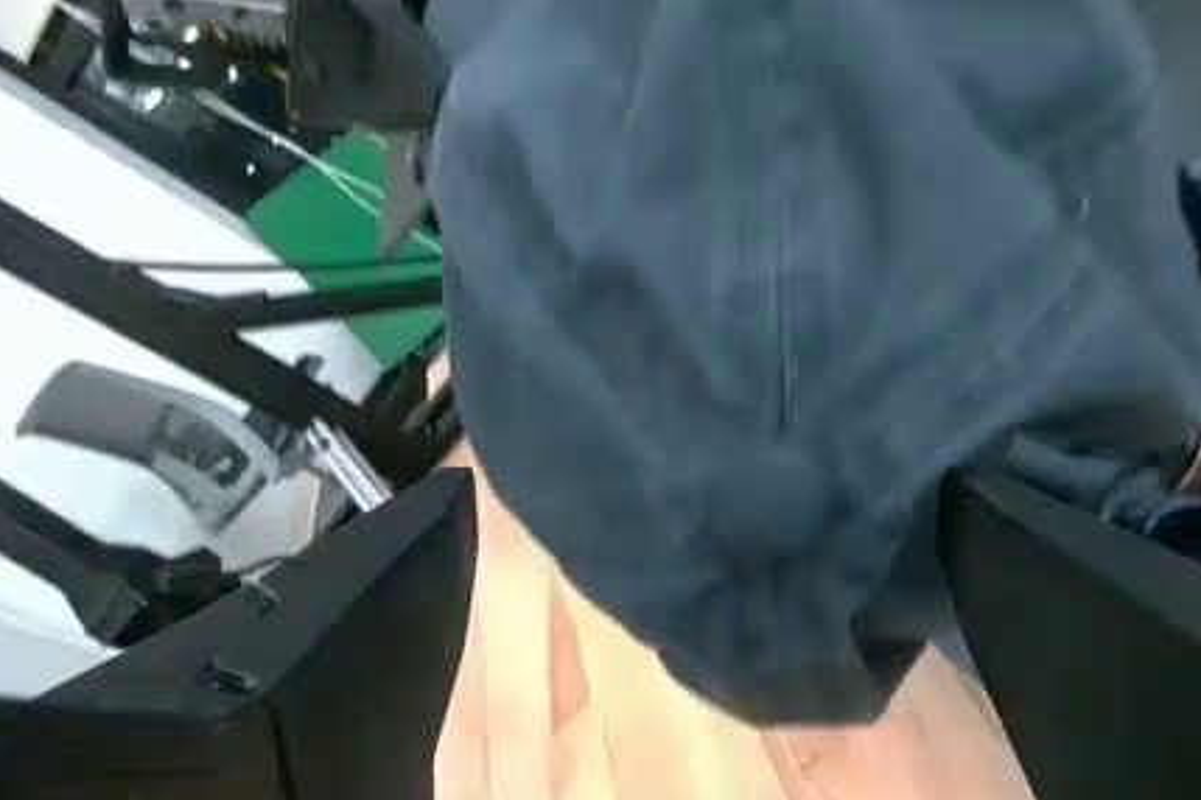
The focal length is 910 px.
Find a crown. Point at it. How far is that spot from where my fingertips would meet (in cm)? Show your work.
Where the fingertips would meet: at (728, 503), depth ≈ 10.9 cm
Crown: at (790, 320), depth ≈ 11.3 cm
Forward = object depth − fingertip depth = 11.3 − 10.9 = 0.4 cm
Right of the fingertips ≈ 0.8 cm
Down from the fingertips ≈ -2.2 cm
Total distance = √(forward² + right² + down²) = √(0.4² + 0.8² + (-2.2)²) = 2.4 cm
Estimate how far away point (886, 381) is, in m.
0.113
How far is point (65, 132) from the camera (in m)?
3.222
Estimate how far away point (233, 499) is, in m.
2.996
